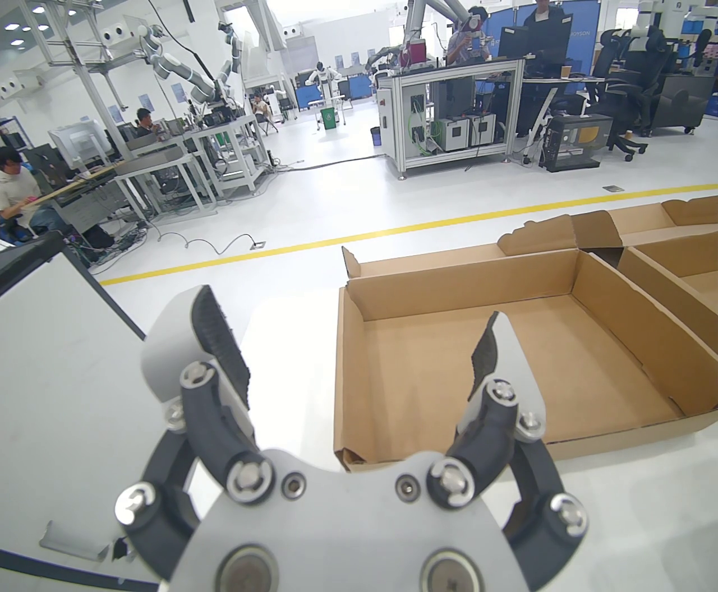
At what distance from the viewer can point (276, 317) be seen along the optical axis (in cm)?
44.1

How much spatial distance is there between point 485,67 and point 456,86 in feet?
1.45

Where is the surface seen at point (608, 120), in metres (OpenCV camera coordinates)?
(2.380, -1.662, 2.239)

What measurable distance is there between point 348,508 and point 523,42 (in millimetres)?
3744

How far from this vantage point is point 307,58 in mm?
5059

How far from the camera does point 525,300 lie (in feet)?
1.21

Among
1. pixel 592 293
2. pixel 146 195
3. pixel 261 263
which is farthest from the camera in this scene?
pixel 146 195

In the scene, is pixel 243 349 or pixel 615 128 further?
pixel 615 128

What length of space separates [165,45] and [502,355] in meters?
5.03

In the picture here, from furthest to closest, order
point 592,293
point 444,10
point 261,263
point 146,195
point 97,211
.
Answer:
point 146,195 → point 97,211 → point 444,10 → point 261,263 → point 592,293

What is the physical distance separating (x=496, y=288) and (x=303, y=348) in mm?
282

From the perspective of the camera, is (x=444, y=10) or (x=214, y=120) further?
(x=214, y=120)

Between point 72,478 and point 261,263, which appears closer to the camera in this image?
point 72,478

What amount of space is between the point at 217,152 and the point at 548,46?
3.72m

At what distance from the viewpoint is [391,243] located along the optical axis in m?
2.01

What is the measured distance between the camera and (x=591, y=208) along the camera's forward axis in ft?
6.35

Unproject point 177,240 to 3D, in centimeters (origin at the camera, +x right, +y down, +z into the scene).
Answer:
(-182.7, -63.0, 278.1)

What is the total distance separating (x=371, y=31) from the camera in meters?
4.46

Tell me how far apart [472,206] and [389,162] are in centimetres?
161.6

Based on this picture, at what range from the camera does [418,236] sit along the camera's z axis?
200.6 cm

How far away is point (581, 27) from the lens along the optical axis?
3.06 metres

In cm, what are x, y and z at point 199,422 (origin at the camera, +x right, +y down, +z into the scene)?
(-4.0, 3.2, 6.9)

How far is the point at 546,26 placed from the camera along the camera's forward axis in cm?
203.6
